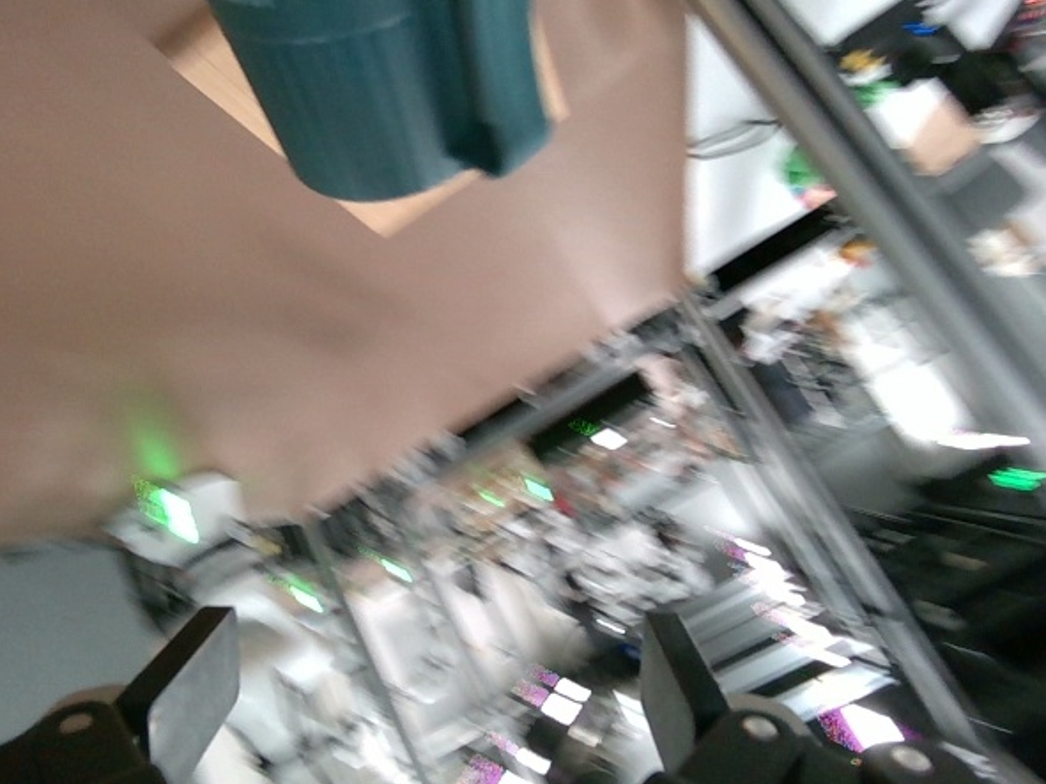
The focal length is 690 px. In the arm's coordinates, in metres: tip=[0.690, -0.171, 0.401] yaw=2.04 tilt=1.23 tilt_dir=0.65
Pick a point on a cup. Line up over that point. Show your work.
Cup: pixel (376, 64)
Where the gripper would land: above the image
Offset right in the image ~ 0.055 m
Offset up in the image ~ 0.031 m (as if seen from straight overhead; perspective puts the point's pixel below the landing spot)
Image right, in the arm's axes = (cos(yaw), sin(yaw)) = (cos(2.04), sin(2.04)) = (-0.452, 0.892)
Image up, in the arm's axes = (-sin(yaw), cos(yaw)) = (-0.892, -0.452)
Move = offset right * image right + offset up * image up = 0.055 * (-0.452, 0.892) + 0.031 * (-0.892, -0.452) = (-0.053, 0.035) m
Target = tip + move = (0.690, -0.171) + (-0.053, 0.035) = (0.637, -0.136) m
Length of the move = sqrt((-0.053)**2 + 0.035**2) = 0.064 m
Lined up before the move (within 0.02 m)? 0.064 >= 0.02, so no
